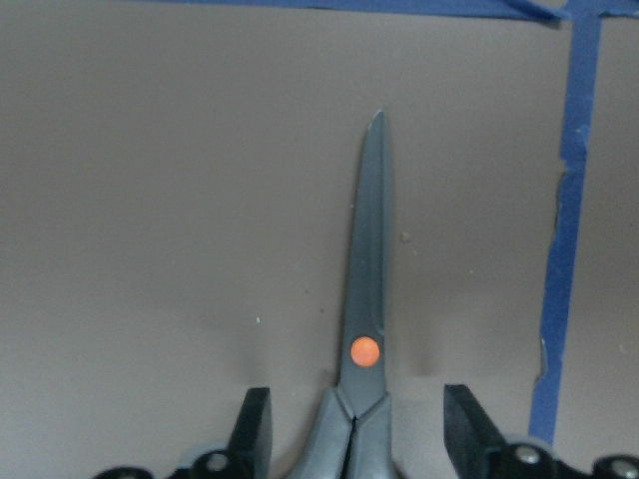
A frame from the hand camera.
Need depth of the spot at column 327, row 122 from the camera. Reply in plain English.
The scene depth at the spot at column 327, row 122 is 0.157 metres.
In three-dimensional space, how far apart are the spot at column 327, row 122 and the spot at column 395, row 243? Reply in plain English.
distance from the spot at column 327, row 122 to the spot at column 395, row 243 is roughly 0.048 metres
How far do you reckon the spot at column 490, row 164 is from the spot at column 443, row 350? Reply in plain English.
Going straight from the spot at column 490, row 164 to the spot at column 443, row 350 covers 0.068 metres.
